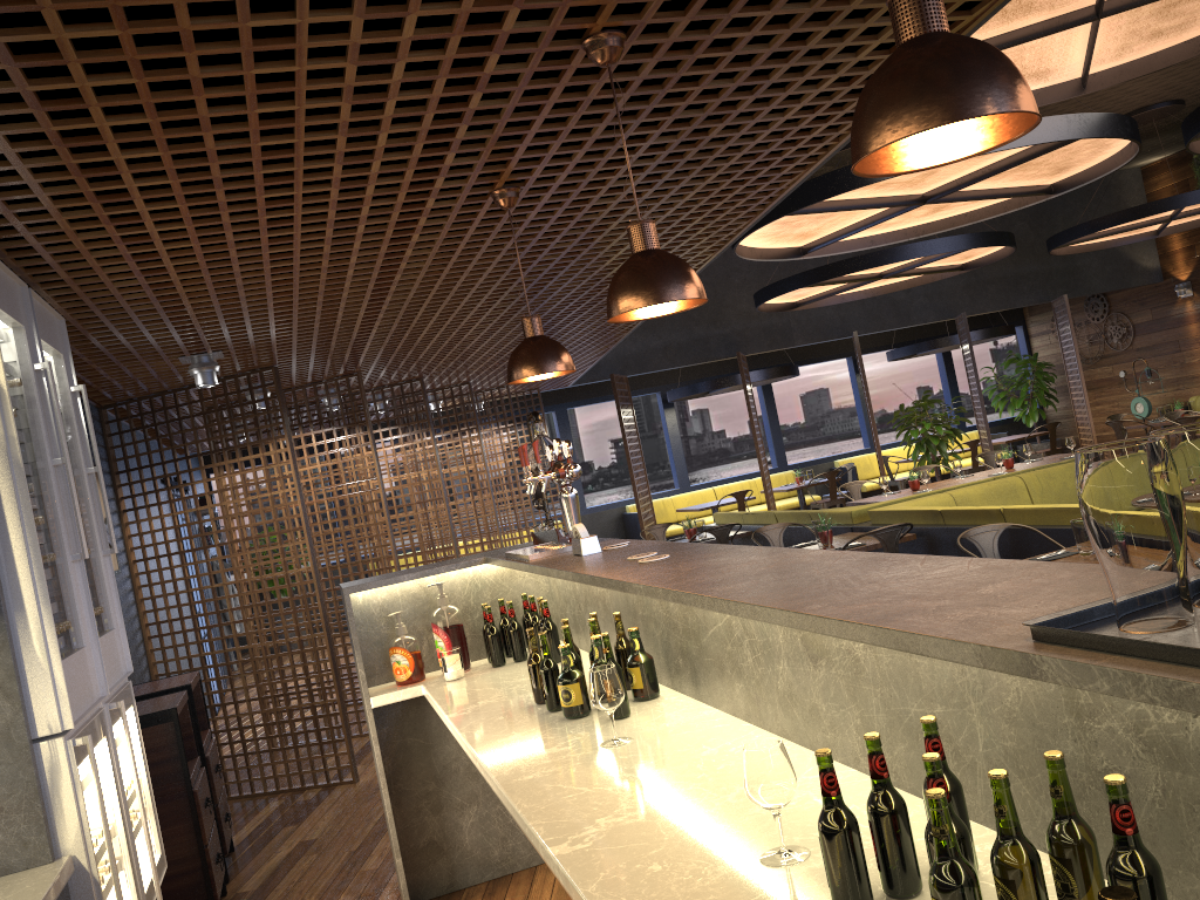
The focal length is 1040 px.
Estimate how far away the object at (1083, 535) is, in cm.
518.9
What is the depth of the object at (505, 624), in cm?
452.4
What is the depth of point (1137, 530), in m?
1.105
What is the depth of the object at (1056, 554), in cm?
532.4
